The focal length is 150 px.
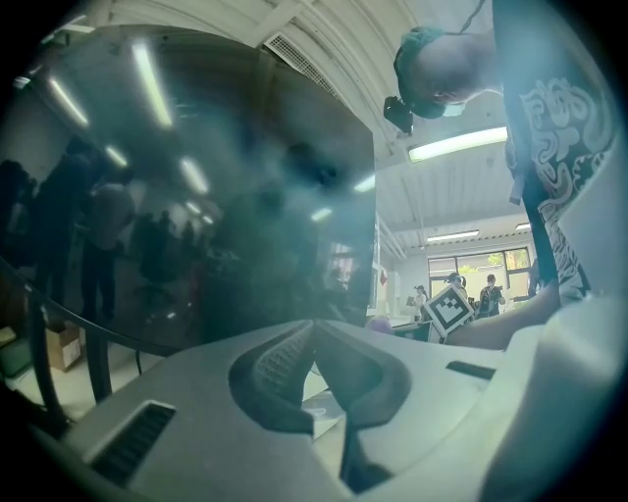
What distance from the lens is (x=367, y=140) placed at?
462 millimetres

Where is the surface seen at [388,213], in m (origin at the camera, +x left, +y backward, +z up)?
(-1.696, -3.111, 0.819)

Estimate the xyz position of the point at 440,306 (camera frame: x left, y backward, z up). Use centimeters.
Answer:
(-20.4, -18.6, -9.3)

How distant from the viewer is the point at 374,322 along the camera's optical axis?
0.283m

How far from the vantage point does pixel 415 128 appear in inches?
51.54

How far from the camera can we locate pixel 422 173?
1.918 meters

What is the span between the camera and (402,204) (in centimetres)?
272.7

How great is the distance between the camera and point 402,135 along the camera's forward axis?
1.172 meters

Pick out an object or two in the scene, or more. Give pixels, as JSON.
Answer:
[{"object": "dark screen", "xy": [196, 196]}]

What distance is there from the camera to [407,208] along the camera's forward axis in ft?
9.255

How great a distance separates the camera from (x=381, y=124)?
140.2 cm
